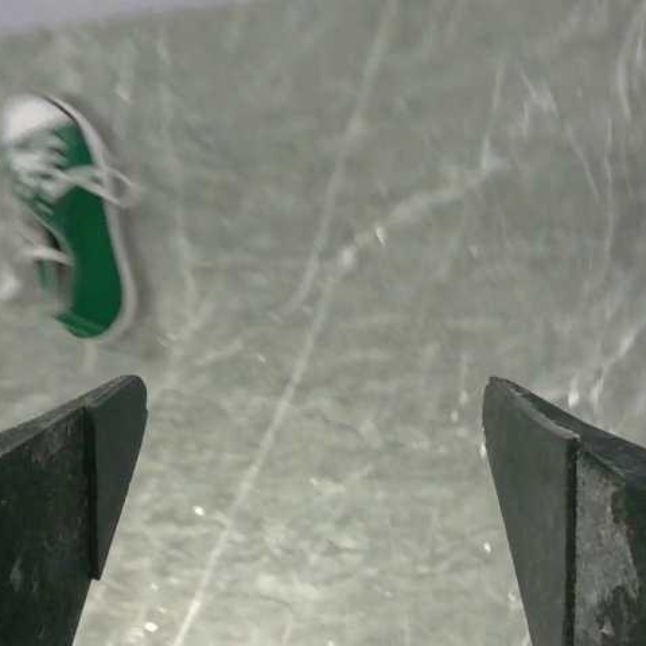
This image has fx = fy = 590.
Operator: The sneaker: still ahead of the fingertips after they advance 70 cm in the direction they face? (Y/N)
Robot: N.
Operator: On which side, left or right, of the fingers is the sneaker?
Robot: Left.
